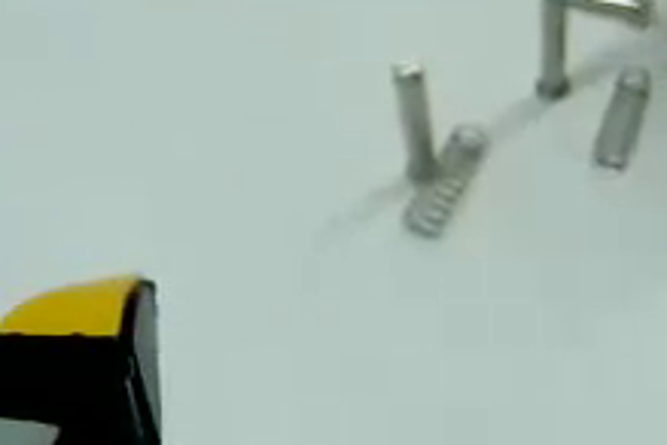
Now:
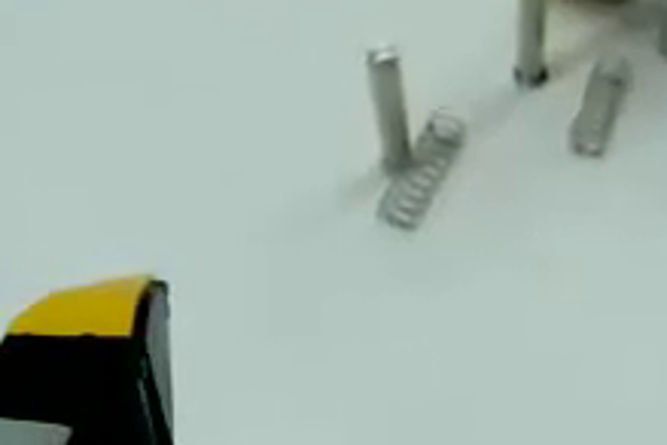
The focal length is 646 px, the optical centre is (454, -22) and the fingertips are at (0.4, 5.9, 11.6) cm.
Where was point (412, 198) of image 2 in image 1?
[437, 208]
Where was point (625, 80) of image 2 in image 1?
[648, 92]
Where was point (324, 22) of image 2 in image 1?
[346, 36]
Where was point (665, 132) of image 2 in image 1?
out of view
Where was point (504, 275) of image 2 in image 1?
[524, 284]
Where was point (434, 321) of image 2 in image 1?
[455, 328]
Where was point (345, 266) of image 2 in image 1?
[366, 278]
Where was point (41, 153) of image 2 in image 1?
[65, 162]
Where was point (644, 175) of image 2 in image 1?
[663, 186]
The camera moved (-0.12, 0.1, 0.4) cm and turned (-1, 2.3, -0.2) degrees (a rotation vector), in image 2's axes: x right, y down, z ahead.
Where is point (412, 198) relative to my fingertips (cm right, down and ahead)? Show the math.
Match in image 1: (437, 208)
Lens distortion: small
Without the rotation = (437, 208) rotated by (1, -2.3, 0.2) degrees = (410, 196)
Parallax in x = 410 - 412 = -2 px, too small to triangulate
Depth ≈ 24.0 cm
Right of the camera ≈ -1.6 cm
Down from the camera ≈ 8.5 cm
From the fingertips = (right, down, depth) - fingertips = (-1.6, 8.5, 24.0) - (0.4, 5.9, 11.6) = (-2.0, 2.6, 12.4) cm
If I closed now, would that point be between the fingertips? no
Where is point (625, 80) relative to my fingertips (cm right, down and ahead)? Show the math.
Match in image 1: (648, 92)
Lens distortion: small
Without the rotation = (648, 92) rotated by (1, -2.3, 0.2) degrees = (619, 80)
Parallax in x = 619 - 625 = -6 px, too small to triangulate
Depth ≈ 29.0 cm
Right of the camera ≈ 8.0 cm
Down from the camera ≈ 4.7 cm
From the fingertips = (right, down, depth) - fingertips = (8.0, 4.7, 29.0) - (0.4, 5.9, 11.6) = (7.6, -1.2, 17.4) cm
If I closed now, would that point be between the fingertips? no
